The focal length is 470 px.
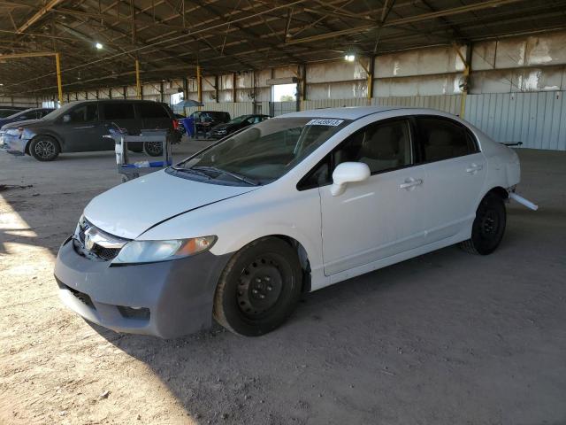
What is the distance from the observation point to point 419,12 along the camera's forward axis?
51.9ft

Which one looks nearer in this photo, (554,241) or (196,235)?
(196,235)

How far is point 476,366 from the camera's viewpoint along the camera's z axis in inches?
106

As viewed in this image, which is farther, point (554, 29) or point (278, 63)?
point (278, 63)

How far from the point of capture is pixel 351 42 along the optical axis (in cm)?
1998

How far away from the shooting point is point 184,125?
22.8 m

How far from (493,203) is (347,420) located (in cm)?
308

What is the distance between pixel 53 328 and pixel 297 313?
1.66 metres

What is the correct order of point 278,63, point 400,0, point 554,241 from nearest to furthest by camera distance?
point 554,241 < point 400,0 < point 278,63

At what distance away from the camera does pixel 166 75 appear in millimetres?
35188

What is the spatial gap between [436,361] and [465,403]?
39 cm

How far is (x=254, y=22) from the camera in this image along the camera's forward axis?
63.7ft

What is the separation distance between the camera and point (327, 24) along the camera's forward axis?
1845 centimetres

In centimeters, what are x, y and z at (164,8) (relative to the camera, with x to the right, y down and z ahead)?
(-489, -839, 1919)

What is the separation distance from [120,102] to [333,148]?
466 inches

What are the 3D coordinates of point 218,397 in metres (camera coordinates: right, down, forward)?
(-0.33, 0.96, 2.41)

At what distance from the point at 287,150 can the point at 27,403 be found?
2.27 metres

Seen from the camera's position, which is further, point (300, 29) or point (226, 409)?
point (300, 29)

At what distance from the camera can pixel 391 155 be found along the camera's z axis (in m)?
3.66

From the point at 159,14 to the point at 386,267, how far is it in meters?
19.2

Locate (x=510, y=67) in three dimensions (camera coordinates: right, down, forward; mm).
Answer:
(8545, -5426, 17500)

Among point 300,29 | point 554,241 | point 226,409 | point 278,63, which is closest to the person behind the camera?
point 226,409

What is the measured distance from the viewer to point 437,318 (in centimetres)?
330
